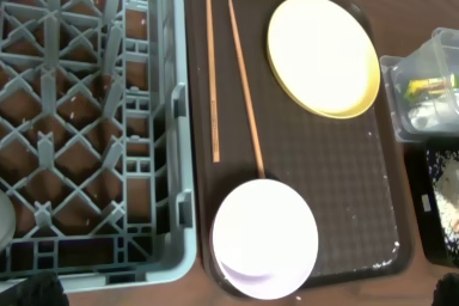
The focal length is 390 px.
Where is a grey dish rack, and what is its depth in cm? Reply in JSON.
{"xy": [24, 84], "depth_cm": 36.5}
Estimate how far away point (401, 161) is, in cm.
56.6
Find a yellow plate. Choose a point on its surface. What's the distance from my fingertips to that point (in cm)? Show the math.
Where the fingertips would meet: pixel (240, 295), depth ~ 9.5 cm
Yellow plate: pixel (322, 55), depth ~ 54.6 cm
Forward = object depth - fingertip depth = 54.6 - 9.5 = 45.1 cm
Right of the fingertips ~ 11.0 cm
Down from the fingertips ~ -17.8 cm
Distance = sqrt(forward**2 + right**2 + down**2) = sqrt(45.1**2 + 11.0**2 + (-17.8)**2) = 49.7 cm
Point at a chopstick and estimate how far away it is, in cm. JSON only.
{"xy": [239, 55], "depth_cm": 49.0}
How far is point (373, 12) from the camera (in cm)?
62.9
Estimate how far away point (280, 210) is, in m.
0.429
